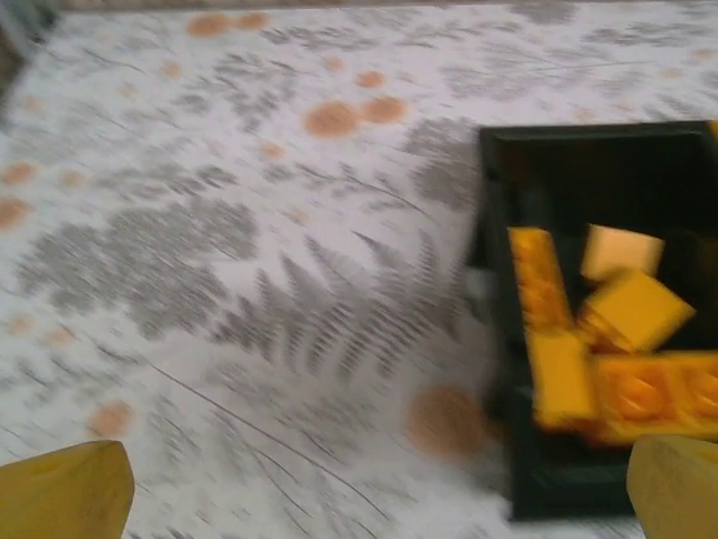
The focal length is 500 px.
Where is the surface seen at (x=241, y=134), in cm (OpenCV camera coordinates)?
(-8.8, -10.1, 38.1)

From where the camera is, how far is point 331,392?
10.49 inches

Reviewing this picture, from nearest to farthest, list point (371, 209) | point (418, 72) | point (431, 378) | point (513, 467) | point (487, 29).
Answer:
point (513, 467), point (431, 378), point (371, 209), point (418, 72), point (487, 29)

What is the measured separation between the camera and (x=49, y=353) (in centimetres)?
29.1

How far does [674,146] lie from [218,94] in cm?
32.6

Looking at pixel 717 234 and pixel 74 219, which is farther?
pixel 74 219

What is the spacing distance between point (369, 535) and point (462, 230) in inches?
7.21

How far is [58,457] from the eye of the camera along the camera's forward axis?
0.274 feet

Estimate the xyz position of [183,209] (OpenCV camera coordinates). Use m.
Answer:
(-0.119, -0.041, 0.344)

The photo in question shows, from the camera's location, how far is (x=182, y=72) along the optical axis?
0.428 metres

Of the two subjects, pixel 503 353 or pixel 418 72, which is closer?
pixel 503 353

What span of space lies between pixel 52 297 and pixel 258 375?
5.77 inches

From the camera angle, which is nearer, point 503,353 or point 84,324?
point 503,353

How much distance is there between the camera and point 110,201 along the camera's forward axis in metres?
0.353

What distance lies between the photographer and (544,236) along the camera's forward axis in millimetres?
280

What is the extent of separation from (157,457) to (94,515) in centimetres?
18.8

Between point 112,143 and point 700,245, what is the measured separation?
39.5 cm

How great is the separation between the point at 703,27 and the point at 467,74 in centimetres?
20.8

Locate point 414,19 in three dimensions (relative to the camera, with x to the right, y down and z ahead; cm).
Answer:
(4.9, -22.2, 44.7)

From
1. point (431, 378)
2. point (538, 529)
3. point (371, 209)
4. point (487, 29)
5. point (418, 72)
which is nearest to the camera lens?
point (538, 529)

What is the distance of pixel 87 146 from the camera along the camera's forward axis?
15.21 inches

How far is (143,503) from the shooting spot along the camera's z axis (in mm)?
242

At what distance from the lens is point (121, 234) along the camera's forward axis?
0.336m
